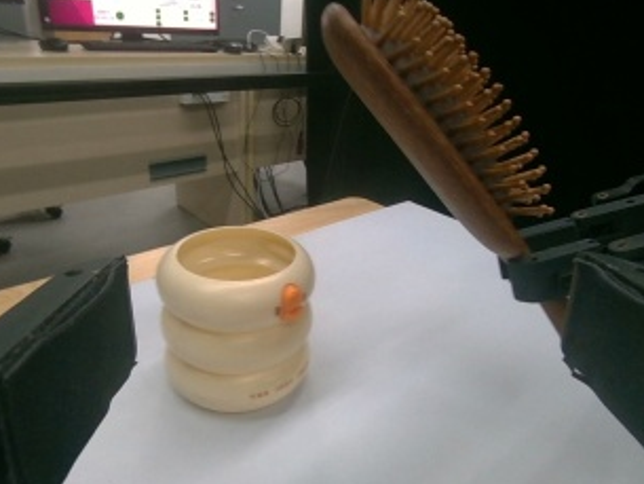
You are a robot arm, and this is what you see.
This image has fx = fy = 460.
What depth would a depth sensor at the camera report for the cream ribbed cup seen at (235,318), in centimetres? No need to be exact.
approximately 26 cm
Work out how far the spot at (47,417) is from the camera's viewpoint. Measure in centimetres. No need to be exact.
approximately 6 cm
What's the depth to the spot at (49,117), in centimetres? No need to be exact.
approximately 123 cm
